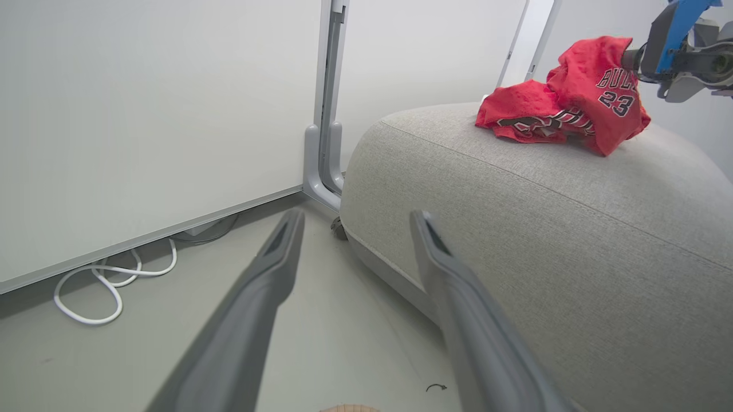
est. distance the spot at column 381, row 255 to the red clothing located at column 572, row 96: 34.9 centimetres
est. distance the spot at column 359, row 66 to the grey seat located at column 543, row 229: 59.0 centimetres
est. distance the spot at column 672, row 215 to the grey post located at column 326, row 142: 65.5 centimetres
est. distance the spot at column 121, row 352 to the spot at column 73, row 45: 43.2 centimetres
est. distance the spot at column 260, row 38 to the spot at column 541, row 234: 54.6 centimetres
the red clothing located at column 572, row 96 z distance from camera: 32.6 centimetres
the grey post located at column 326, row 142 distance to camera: 74.8 centimetres
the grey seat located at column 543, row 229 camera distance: 29.8 centimetres
